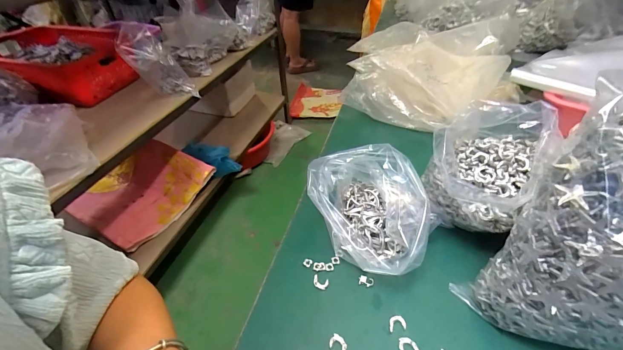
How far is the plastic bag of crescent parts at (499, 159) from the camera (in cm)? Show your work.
Endpoints: (433, 139), (561, 139)
Physical span: about 16.0 cm
Span in pixels = 561 - 433 = 128 px
Focal length: about 300 px
Depth = focal length * physical span / span in pixels = 300 * 16.0 / 128 = 37.5 cm
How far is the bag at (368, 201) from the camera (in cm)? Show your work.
Endpoints: (369, 144), (369, 272)
Physical span: about 15.7 cm
Span in pixels = 272 - 144 = 128 px
Depth = focal length * physical span / span in pixels = 300 * 15.7 / 128 = 36.8 cm
